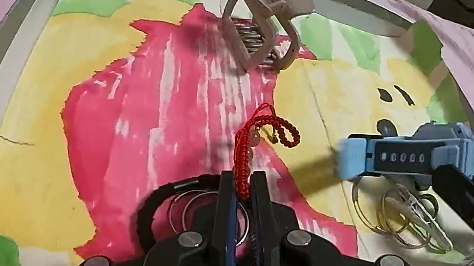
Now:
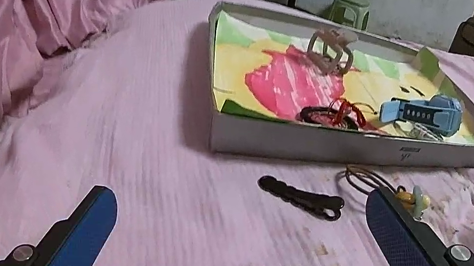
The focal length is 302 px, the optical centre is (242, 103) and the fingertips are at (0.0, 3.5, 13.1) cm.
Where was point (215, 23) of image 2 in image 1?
out of view
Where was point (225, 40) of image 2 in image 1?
[72, 6]
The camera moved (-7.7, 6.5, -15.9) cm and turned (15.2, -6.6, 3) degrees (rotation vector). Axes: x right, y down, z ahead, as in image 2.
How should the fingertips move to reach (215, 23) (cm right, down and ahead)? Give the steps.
Same point in image 1: out of view, so can't triangulate
Depth ≈ 35.0 cm
Right of the camera ≈ -3.2 cm
Down from the camera ≈ -9.7 cm
From the fingertips = (right, down, depth) - fingertips = (-3.2, -9.7, 35.0) - (0.0, 3.5, 13.1) = (-3.2, -13.2, 21.9) cm
Between the fingers? no
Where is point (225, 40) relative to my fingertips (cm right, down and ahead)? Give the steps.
Same point in image 1: (72, 6)
Lens distortion: too large to triangulate
Depth ≈ 35.8 cm
Right of the camera = (x - centre x) * depth / focal length = (225 - 242) * 35.8 / 302 = -2.0 cm
Down from the camera = (y - centre y) * depth / focal length = (40 - 103) * 35.8 / 302 = -7.5 cm
From the fingertips = (right, down, depth) - fingertips = (-2.0, -7.5, 35.8) - (0.0, 3.5, 13.1) = (-2.0, -11.0, 22.7) cm
Between the fingers? no
